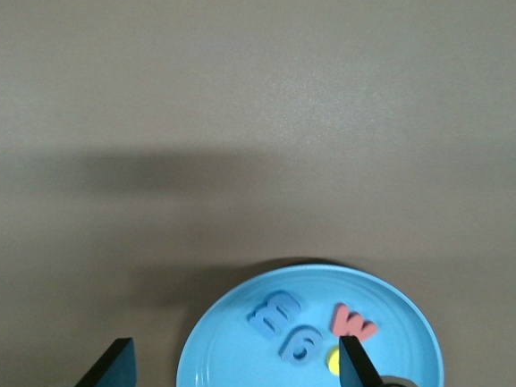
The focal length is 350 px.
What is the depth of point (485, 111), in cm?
23.8
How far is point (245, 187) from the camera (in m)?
0.246
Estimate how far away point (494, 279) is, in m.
0.265
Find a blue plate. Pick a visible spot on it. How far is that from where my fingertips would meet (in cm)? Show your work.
Where the fingertips would meet: pixel (237, 340), depth ~ 16.4 cm
Blue plate: pixel (245, 376), depth ~ 27.1 cm
Ahead = object depth - fingertip depth = 27.1 - 16.4 = 10.7 cm
Right of the fingertips ~ -0.1 cm
Down from the fingertips ~ 6.7 cm
Distance = sqrt(ahead**2 + right**2 + down**2) = sqrt(10.7**2 + (-0.1)**2 + 6.7**2) = 12.6 cm
